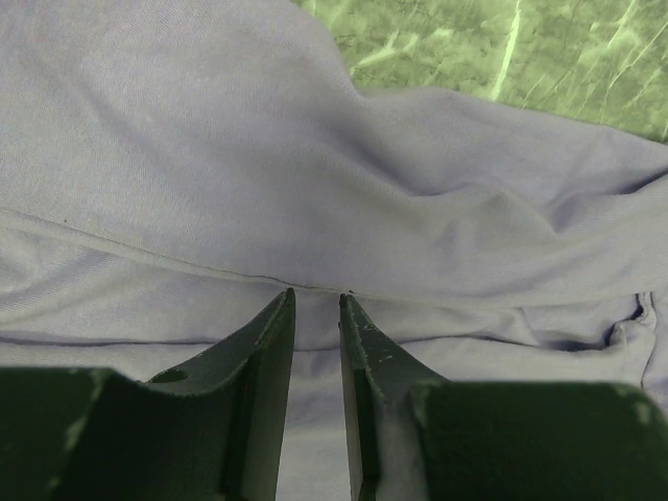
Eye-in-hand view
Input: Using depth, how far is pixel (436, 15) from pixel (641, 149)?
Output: 0.122 m
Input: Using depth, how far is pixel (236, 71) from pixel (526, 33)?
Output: 0.126 m
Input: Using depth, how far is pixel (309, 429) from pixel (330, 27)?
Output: 0.171 m
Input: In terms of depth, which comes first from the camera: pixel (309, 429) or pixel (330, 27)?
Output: Pixel (330, 27)
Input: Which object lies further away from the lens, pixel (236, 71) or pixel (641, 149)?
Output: Pixel (641, 149)
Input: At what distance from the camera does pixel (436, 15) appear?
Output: 0.160 m
